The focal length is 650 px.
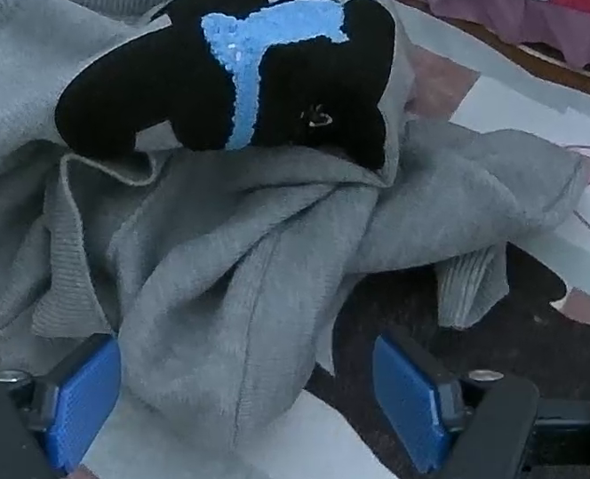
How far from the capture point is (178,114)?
31.1cm

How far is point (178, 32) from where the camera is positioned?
0.991ft

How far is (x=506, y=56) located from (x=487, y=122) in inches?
2.96

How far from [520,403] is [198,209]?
286 mm

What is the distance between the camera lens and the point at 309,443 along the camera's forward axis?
1.176 feet

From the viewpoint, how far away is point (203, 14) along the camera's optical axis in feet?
1.030

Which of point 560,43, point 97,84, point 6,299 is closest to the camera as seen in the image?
point 97,84

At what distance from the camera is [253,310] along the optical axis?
0.340 m

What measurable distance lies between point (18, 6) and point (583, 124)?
1.332 feet

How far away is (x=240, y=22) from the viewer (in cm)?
31.4

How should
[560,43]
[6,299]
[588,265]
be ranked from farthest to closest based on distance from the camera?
[560,43], [588,265], [6,299]

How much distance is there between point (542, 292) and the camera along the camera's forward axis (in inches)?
15.64

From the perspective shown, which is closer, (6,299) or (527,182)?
(6,299)

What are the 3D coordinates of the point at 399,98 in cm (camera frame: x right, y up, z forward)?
(5.8, 7.7, 35.4)

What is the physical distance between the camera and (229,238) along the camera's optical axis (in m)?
0.346

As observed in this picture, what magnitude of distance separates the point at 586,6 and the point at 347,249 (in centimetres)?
27.3

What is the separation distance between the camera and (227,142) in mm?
328

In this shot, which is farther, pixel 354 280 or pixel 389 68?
pixel 354 280

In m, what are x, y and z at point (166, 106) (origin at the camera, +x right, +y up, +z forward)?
(-0.061, 0.063, 0.307)

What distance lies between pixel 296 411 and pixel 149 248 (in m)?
0.125

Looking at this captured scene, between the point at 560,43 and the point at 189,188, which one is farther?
the point at 560,43

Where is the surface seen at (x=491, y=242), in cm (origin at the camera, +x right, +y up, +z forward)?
(11.4, -0.2, 37.1)

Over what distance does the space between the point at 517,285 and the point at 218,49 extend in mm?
235
